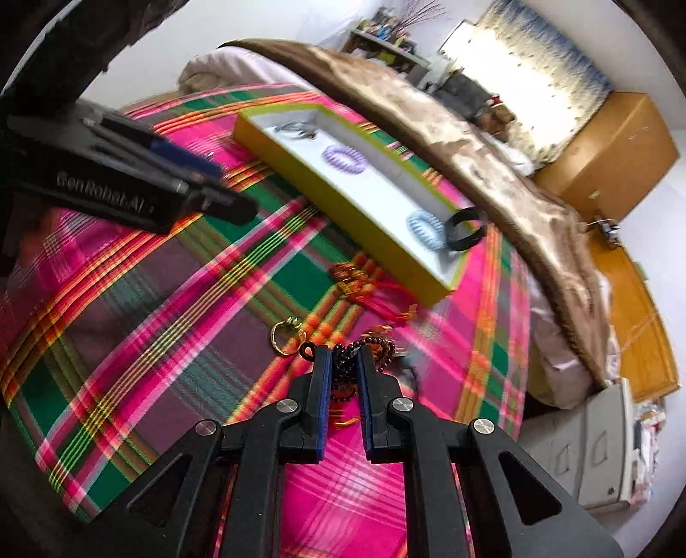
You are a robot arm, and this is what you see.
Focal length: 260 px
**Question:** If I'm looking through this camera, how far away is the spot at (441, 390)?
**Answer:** It's roughly 19.1cm from the lens.

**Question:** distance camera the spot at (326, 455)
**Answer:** It's roughly 13.2cm from the lens.

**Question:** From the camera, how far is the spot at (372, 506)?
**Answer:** That's 12.3cm.

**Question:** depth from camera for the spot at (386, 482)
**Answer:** Somewhere near 13.5cm.

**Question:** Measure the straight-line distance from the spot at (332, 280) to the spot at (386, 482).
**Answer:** Approximately 15.1cm.

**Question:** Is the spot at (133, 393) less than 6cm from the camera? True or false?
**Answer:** false

